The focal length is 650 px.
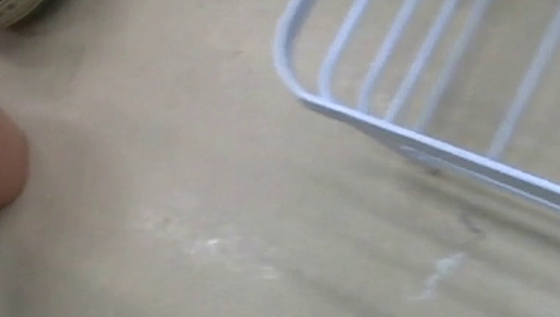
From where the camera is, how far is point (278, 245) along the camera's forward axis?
298mm

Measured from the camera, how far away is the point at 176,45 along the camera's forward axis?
1.134ft

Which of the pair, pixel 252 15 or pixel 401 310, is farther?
pixel 252 15

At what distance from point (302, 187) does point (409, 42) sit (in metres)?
0.081

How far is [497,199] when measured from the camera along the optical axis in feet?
0.918

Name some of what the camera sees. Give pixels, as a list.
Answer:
- dish rack (415, 150)

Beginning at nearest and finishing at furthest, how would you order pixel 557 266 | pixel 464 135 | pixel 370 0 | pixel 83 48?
pixel 557 266, pixel 464 135, pixel 370 0, pixel 83 48

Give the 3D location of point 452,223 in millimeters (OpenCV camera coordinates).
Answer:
(68, 26, 281)

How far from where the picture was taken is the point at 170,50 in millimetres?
346

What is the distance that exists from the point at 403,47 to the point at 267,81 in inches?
2.52

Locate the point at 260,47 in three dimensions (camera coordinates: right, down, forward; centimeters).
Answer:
(-1.1, -5.6, 33.1)

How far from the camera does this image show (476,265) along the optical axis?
0.900 feet

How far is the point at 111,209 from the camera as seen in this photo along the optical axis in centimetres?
32.8

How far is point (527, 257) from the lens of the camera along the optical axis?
0.885 feet

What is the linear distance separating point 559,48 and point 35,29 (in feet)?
0.913

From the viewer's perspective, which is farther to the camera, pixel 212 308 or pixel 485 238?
pixel 212 308

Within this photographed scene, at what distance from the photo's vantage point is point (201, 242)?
0.309 meters

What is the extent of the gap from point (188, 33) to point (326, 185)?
11.4 centimetres
